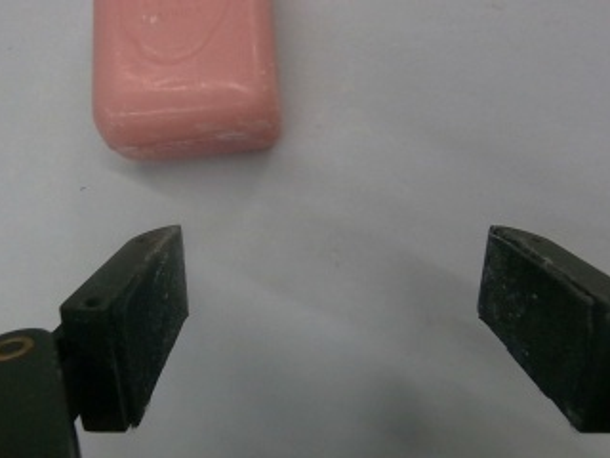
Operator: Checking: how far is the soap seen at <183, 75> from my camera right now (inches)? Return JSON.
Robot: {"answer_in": 4.3}
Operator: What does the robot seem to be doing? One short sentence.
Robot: It looks to be picking up or having just put down the pink bar, with its gripper open and empty.
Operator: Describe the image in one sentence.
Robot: Two black gripper fingers are held open over a plain light grey surface, with a rounded pink bar that looks like soap partly in view at the top left.
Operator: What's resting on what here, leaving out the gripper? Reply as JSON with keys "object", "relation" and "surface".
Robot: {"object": "pink bar that looks like soap", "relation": "on", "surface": "plain light grey surface"}
